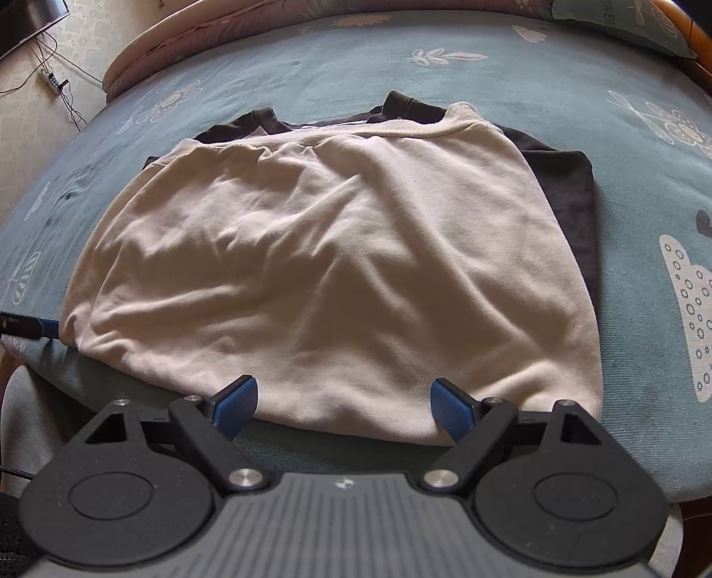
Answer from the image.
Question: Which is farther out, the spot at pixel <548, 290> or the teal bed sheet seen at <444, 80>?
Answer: teal bed sheet seen at <444, 80>

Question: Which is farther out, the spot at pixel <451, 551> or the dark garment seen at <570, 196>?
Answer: dark garment seen at <570, 196>

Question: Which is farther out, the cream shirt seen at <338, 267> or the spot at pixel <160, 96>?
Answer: spot at pixel <160, 96>

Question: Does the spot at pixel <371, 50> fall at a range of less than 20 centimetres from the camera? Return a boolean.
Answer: false

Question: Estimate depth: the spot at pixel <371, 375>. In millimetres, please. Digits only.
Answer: 168

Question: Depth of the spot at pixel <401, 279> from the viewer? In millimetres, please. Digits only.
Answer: 174

